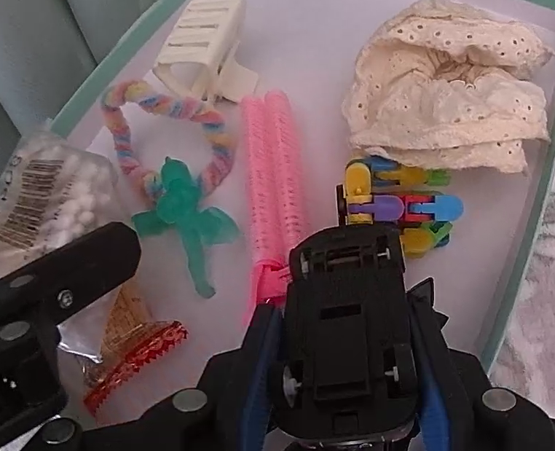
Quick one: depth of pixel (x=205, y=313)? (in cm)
18 centimetres
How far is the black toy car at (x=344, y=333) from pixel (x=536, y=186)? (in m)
0.12 metres
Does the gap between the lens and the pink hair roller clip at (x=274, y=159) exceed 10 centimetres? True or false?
true
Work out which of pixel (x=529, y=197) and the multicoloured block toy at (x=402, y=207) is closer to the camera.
the multicoloured block toy at (x=402, y=207)
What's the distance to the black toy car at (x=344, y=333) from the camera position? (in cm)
11 centimetres
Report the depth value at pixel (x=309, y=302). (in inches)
4 inches
